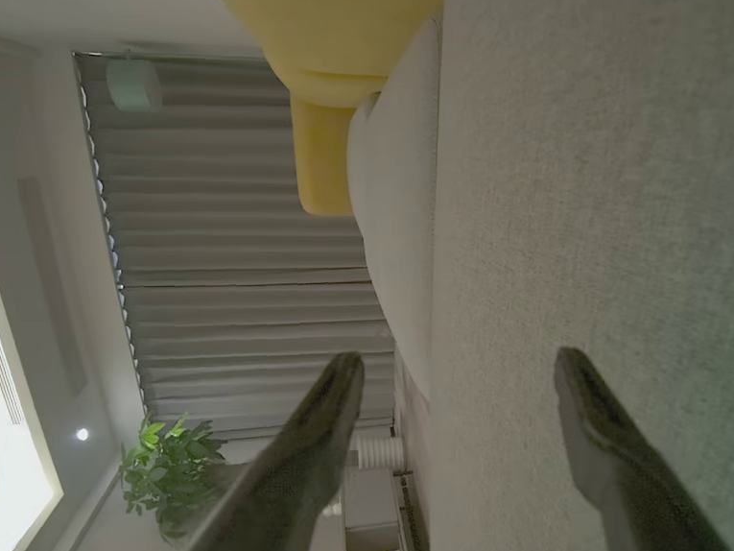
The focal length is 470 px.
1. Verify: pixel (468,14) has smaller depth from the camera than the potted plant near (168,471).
yes
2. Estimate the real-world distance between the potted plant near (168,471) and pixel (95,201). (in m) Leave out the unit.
1.93
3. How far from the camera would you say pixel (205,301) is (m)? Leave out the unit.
3.92
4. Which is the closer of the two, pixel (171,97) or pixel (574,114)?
pixel (574,114)
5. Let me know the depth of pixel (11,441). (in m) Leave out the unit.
3.12
